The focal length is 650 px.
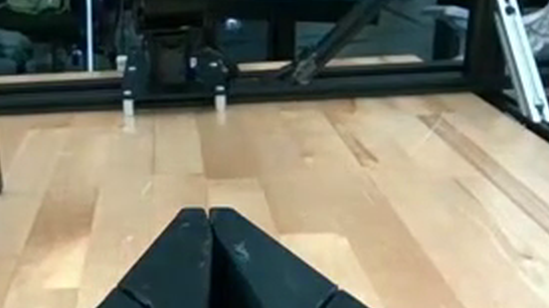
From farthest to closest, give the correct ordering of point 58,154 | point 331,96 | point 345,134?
point 331,96, point 345,134, point 58,154

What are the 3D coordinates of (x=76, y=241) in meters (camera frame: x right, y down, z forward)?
(-0.148, 0.066, 0.469)

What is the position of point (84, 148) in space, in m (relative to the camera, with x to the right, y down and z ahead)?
(-0.194, -0.006, 0.635)

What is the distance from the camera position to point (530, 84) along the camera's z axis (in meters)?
0.741

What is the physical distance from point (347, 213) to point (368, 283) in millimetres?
96

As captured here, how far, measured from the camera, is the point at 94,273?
1.414ft

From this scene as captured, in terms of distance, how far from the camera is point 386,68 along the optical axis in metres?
0.845

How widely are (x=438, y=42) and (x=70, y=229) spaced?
60.0 cm

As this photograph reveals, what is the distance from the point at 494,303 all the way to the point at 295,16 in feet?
2.703

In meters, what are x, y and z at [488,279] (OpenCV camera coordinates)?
(0.132, 0.079, 0.449)

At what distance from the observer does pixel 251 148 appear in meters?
0.644

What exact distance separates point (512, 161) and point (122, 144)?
0.364 metres

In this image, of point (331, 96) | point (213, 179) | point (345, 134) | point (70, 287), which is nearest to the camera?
point (70, 287)

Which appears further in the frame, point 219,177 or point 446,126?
point 446,126

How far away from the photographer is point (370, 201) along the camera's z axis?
21.47 inches

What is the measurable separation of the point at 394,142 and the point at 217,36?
0.242 m

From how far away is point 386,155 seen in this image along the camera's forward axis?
63.5cm

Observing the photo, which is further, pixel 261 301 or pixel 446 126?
pixel 446 126

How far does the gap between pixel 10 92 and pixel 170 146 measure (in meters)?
0.264

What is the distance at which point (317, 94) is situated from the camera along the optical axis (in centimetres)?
78.7

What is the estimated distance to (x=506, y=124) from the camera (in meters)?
0.717

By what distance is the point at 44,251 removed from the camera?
0.452 metres
